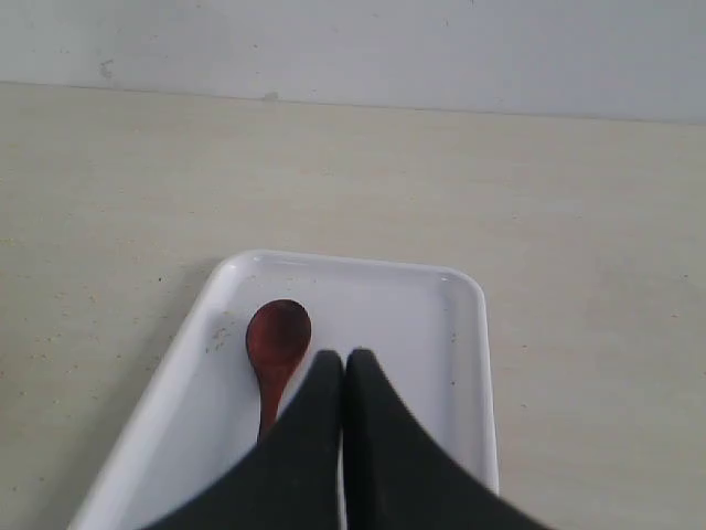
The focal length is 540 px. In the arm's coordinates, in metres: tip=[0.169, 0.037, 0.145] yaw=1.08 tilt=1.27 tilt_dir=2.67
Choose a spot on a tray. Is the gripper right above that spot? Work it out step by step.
Tray: at (441, 331)
Going straight down, the gripper lands: below the image
Gap right in the image ≈ 0.057 m
Gap up in the image ≈ 0.186 m
Image right, in the arm's axes = (cos(yaw), sin(yaw)) = (cos(1.08), sin(1.08)) = (0.471, 0.882)
Image up, in the arm's axes = (-sin(yaw), cos(yaw)) = (-0.882, 0.471)
Move = gap right × image right + gap up × image up = 0.057 × (0.471, 0.882) + 0.186 × (-0.882, 0.471) = (-0.137, 0.138) m
New position = tip + move = (0.169, 0.037) + (-0.137, 0.138) = (0.032, 0.175) m
Length of the move = √((-0.137)² + 0.138²) = 0.194 m
Lined up (within 0.02 m)? 0.194 ≥ 0.02, so no
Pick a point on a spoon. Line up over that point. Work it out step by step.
Spoon: at (276, 342)
Going straight down, the gripper lands: below the image
Gap right in the image ≈ -0.054 m
Gap up in the image ≈ 0.163 m
Image right, in the arm's axes = (cos(yaw), sin(yaw)) = (cos(1.08), sin(1.08)) = (0.471, 0.882)
Image up, in the arm's axes = (-sin(yaw), cos(yaw)) = (-0.882, 0.471)
Move = gap right × image right + gap up × image up = -0.054 × (0.471, 0.882) + 0.163 × (-0.882, 0.471) = (-0.169, 0.029) m
New position = tip + move = (0.169, 0.037) + (-0.169, 0.029) = (0.000, 0.066) m
Length of the move = √((-0.169)² + 0.029²) = 0.171 m
Lined up before the move (within 0.02 m)? 0.171 ≥ 0.02, so no
